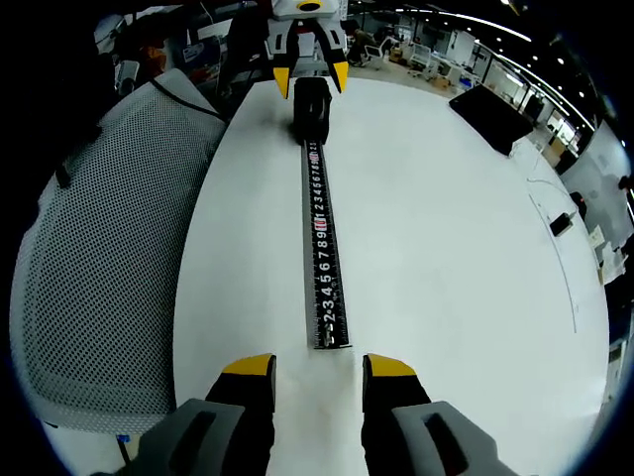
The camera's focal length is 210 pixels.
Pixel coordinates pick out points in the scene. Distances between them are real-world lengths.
The estimated distance from pixel (336, 376) to pixel (264, 249) is 5 inches.
The distance from the camera to pixel (333, 368) is 5 inches.
Relative to the camera, pixel (354, 136) sits at a depth of 11 inches.
